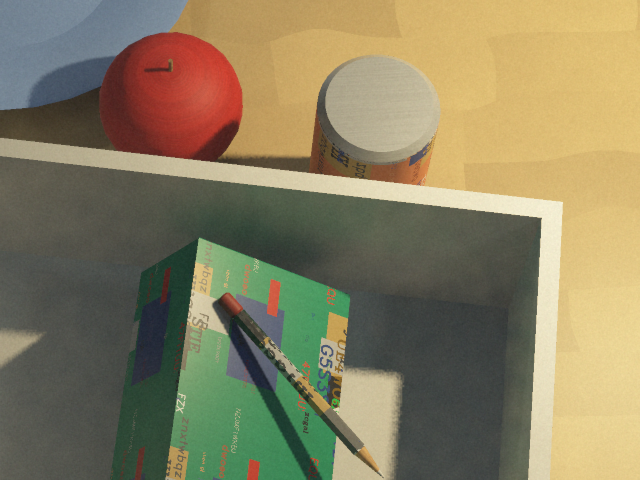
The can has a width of 65 mm.
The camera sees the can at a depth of 1029 mm.
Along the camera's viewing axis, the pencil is 994 mm out.
